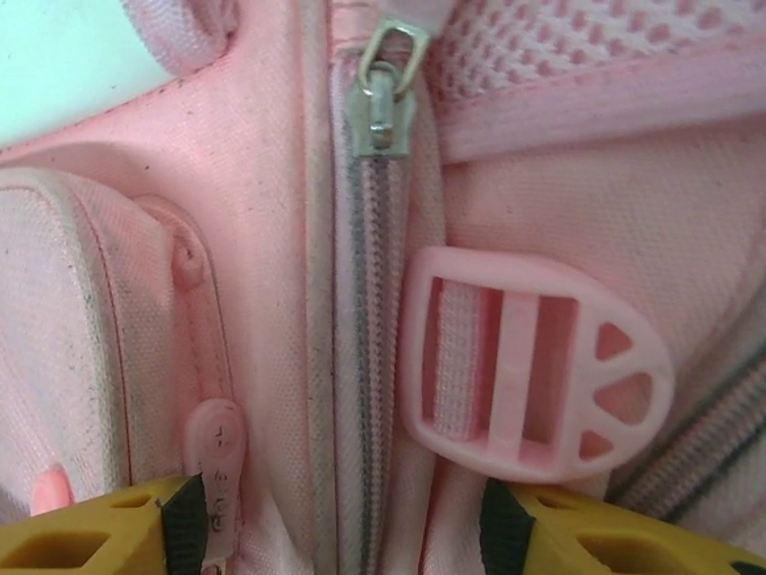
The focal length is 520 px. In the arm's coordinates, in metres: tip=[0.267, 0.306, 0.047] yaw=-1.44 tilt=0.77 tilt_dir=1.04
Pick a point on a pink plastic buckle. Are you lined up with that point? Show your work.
Pink plastic buckle: at (531, 376)
Where the gripper would land if it went straight down: (352, 511)
Gap right in the image ~ 0.032 m
Gap up in the image ~ 0.026 m
Image right, in the arm's axes = (cos(yaw), sin(yaw)) = (cos(-1.44), sin(-1.44)) = (0.130, -0.991)
Image up, in the arm's axes = (-sin(yaw), cos(yaw)) = (0.991, 0.130)
Move = gap right * image right + gap up * image up = 0.032 * (0.130, -0.991) + 0.026 * (0.991, 0.130) = (0.030, -0.028) m
New position = tip + move = (0.267, 0.306) + (0.030, -0.028) = (0.297, 0.278) m
Distance to move = sqrt(0.030**2 + (-0.028)**2) = 0.041 m
Lined up (within 0.02 m)? 0.041 >= 0.02, so no
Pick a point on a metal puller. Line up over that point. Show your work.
Metal puller: at (384, 79)
Where the gripper would land if it went straight down: (352, 511)
Gap right in the image ~ 0.016 m
Gap up in the image ~ 0.069 m
Image right, in the arm's axes = (cos(yaw), sin(yaw)) = (cos(-1.44), sin(-1.44)) = (0.130, -0.991)
Image up, in the arm's axes = (-sin(yaw), cos(yaw)) = (0.991, 0.130)
Move = gap right * image right + gap up * image up = 0.016 * (0.130, -0.991) + 0.069 * (0.991, 0.130) = (0.070, -0.007) m
New position = tip + move = (0.267, 0.306) + (0.070, -0.007) = (0.337, 0.299) m
Distance to move = sqrt(0.070**2 + (-0.007)**2) = 0.070 m
Lined up to begin with (within 0.02 m)? 0.070 >= 0.02, so no
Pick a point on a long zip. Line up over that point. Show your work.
Long zip: at (364, 302)
Where the gripper would land if it went straight down: (352, 511)
Gap right in the image ~ 0.010 m
Gap up in the image ~ 0.038 m
Image right, in the arm's axes = (cos(yaw), sin(yaw)) = (cos(-1.44), sin(-1.44)) = (0.130, -0.991)
Image up, in the arm's axes = (-sin(yaw), cos(yaw)) = (0.991, 0.130)
Move = gap right * image right + gap up * image up = 0.010 * (0.130, -0.991) + 0.038 * (0.991, 0.130) = (0.039, -0.005) m
New position = tip + move = (0.267, 0.306) + (0.039, -0.005) = (0.306, 0.301) m
Distance to move = sqrt(0.039**2 + (-0.005)**2) = 0.039 m
Lined up to begin with (within 0.02 m)? 0.039 >= 0.02, so no
